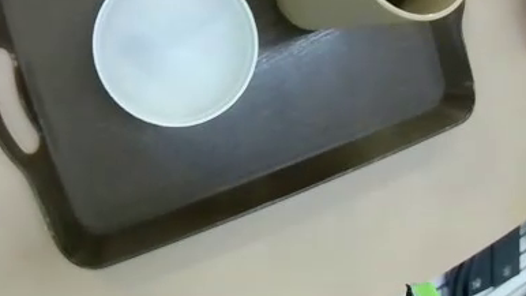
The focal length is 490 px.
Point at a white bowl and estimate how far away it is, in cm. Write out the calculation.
Position in the image: (175, 37)
Edge pixels: (93, 44), (256, 44)
Size in the image = 256 - 93 = 163 px
Actual size ≈ 12.5 cm
Distance from the camera = focal length · actual size / size in the image = 490 · 12.5 / 163 = 37.6 cm
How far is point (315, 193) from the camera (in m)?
0.451
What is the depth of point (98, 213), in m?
0.385
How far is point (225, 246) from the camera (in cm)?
42.7
